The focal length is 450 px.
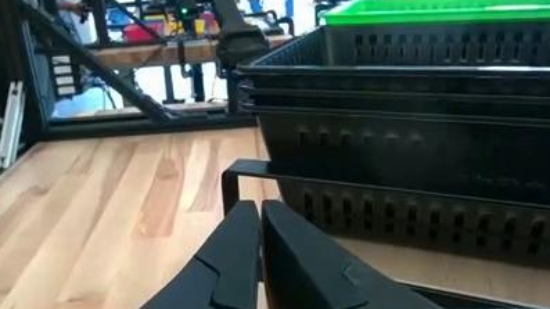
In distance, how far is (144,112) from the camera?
0.76 metres

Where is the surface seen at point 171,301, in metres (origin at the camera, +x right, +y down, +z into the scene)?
(-0.014, 0.020, 0.062)

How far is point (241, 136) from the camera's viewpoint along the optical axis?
0.72 metres

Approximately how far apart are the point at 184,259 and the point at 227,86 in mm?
411

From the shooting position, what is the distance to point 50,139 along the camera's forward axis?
2.450ft

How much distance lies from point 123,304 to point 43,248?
0.14m

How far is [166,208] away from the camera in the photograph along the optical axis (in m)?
0.50

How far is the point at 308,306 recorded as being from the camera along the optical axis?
7.3 cm

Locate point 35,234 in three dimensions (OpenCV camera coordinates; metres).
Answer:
(-0.256, 0.086, 0.458)

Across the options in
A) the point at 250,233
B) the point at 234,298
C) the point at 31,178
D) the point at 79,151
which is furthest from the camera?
the point at 79,151

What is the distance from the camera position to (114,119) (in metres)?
0.79

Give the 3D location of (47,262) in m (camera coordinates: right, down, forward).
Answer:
(-0.217, 0.103, 0.411)

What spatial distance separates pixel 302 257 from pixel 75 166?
0.62 meters

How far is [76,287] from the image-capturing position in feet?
1.23

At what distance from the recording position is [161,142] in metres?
0.71

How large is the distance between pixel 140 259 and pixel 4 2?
49.2 cm

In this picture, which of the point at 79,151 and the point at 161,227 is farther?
the point at 79,151

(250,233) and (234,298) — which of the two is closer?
(234,298)

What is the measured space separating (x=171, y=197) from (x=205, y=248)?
1.532 feet

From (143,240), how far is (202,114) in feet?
1.24

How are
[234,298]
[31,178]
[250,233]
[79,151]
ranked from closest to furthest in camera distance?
[234,298]
[250,233]
[31,178]
[79,151]

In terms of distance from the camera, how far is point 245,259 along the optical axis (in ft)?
0.25

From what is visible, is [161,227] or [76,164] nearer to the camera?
[161,227]
